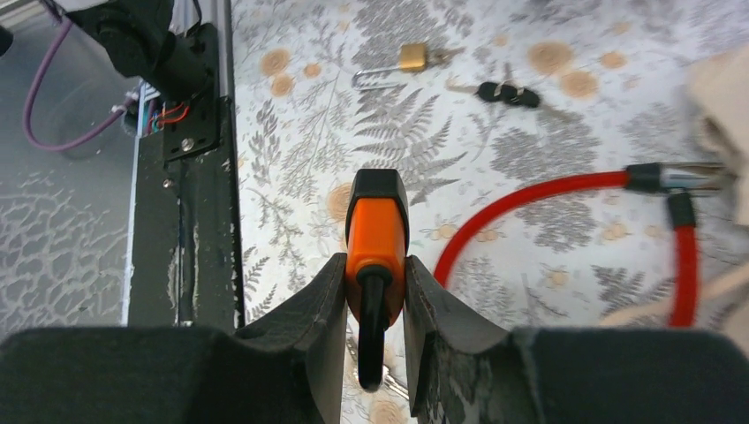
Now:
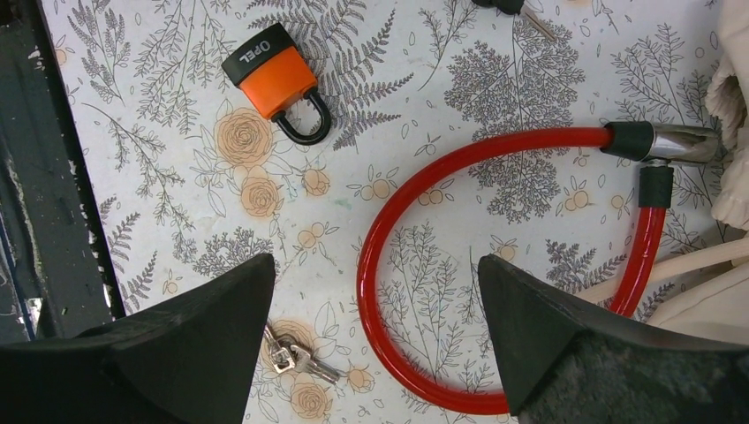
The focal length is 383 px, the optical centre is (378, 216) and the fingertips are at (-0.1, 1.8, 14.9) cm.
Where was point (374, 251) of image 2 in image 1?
[442, 280]
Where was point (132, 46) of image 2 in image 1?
[282, 153]
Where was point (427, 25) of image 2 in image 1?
[474, 122]
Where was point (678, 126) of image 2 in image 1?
[688, 163]
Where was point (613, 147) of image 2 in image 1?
[631, 182]
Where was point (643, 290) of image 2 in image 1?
[696, 302]
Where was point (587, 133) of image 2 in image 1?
[608, 176]
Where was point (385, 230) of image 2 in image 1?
[450, 262]
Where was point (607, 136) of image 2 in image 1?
[625, 176]
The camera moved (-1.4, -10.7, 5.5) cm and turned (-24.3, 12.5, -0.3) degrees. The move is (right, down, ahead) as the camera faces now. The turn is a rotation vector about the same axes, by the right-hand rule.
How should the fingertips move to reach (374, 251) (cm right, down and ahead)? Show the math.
Match in image 1: (442, 280)
Lens distortion: small
Corrected for the turn = (442, 280) rotated by (24.3, -12.5, 0.3) degrees = (357, 114)
Shift in y = 114 - 251 = -137 px
Pixels from centre = 114 - 216 = -102 px
Depth = (focal length * move down - pixels from centre * move ahead) / shift = (383 * (-10.7) - (-102) * 5.5) / (-137) = (-4098.1 - (-561)) / (-137) = -3537.1 / (-137) = 25.8 cm
Right of the camera = (x - centre x) * depth / focal length = (374 - 378) * 25.8 / 383 = -0.3 cm
Down from the camera = (y - centre y) * depth / focal length = (251 - 216) * 25.8 / 383 = 2.4 cm
Offset = (right, down, depth) - fingertips = (-0.3, 2.4, 25.8) - (-0.1, 1.8, 14.9) = (-0.2, 0.6, 10.9) cm
If I closed now, would that point be between the fingertips? no
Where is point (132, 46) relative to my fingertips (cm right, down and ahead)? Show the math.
Match in image 1: (282, 153)
Lens distortion: small
Corrected for the turn = (282, 153) rotated by (24.3, -12.5, 0.3) degrees = (156, -57)
Shift in y = -57 - 46 = -103 px
Pixels from centre = -57 - 216 = -273 px
Depth = (focal length * move down - pixels from centre * move ahead) / shift = (383 * (-10.7) - (-273) * 5.5) / (-103) = (-4098.1 - (-1501.5)) / (-103) = -2596.6 / (-103) = 25.2 cm
Right of the camera: about -16.4 cm
Down from the camera: about -11.3 cm
Offset = (right, down, depth) - fingertips = (-16.4, -11.3, 25.2) - (-0.1, 1.8, 14.9) = (-16.3, -13.1, 10.3) cm
If I closed now, would that point be between the fingertips? no
